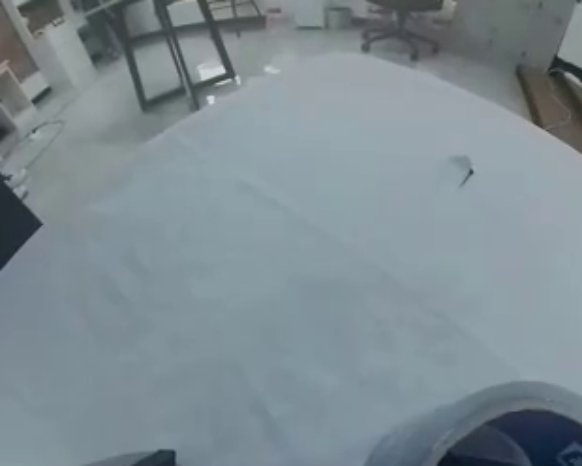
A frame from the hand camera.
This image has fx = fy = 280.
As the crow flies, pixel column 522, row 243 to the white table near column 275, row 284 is 15.7 cm.
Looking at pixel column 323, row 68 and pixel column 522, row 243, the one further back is pixel column 323, row 68.
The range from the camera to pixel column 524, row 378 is 10.0 cm.
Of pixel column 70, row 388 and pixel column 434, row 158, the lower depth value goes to pixel column 70, row 388.
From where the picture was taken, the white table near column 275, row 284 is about 15.1 cm away.
